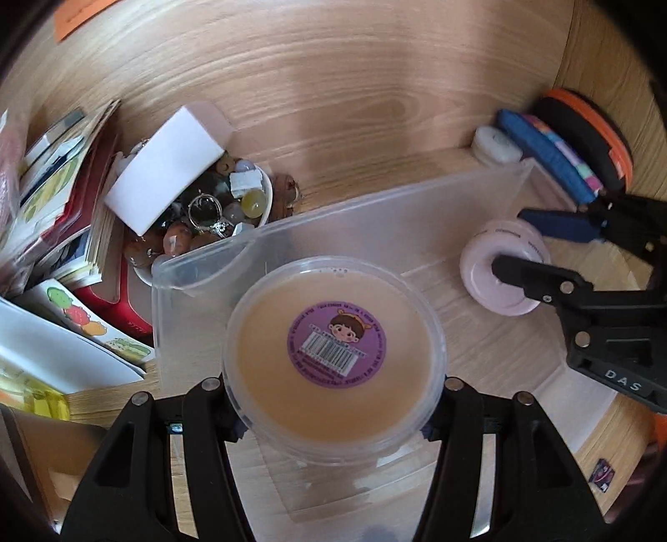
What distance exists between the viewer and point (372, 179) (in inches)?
9.18

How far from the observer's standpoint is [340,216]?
118 mm

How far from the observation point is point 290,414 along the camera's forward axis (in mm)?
62

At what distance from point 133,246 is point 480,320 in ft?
0.785

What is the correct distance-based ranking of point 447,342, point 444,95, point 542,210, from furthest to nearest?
point 444,95 → point 447,342 → point 542,210

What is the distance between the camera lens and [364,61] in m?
0.149

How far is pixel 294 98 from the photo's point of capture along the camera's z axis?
16.0cm

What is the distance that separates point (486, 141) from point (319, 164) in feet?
0.641

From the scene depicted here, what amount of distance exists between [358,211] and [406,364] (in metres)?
0.074

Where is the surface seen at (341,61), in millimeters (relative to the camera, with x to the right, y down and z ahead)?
(6, -156, 145)

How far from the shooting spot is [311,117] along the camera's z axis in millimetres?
180

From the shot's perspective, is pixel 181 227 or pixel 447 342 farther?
pixel 447 342

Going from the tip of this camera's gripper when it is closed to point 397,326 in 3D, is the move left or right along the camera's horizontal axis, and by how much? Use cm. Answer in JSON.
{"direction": "right", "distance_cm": 2.1}

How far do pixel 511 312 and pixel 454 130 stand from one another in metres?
0.217

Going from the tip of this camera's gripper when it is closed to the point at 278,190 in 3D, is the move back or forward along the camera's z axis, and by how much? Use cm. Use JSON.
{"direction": "forward", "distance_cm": 4.4}

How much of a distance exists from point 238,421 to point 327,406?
3.1 centimetres

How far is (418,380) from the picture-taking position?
0.068m

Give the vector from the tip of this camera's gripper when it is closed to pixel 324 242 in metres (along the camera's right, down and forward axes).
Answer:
(-0.004, -0.049, 0.003)

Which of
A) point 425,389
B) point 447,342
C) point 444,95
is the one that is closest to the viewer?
point 425,389

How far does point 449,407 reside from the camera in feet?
0.222

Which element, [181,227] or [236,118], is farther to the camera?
[236,118]

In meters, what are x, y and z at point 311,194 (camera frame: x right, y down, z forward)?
(-0.020, -0.068, 0.223)

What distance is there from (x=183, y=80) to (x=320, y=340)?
180 mm

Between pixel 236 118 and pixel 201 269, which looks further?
pixel 236 118

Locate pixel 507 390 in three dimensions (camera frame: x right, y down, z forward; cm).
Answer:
(12.2, 8.4, 13.4)

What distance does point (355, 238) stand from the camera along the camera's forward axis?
13.8 cm

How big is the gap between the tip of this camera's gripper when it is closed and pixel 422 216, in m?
0.086
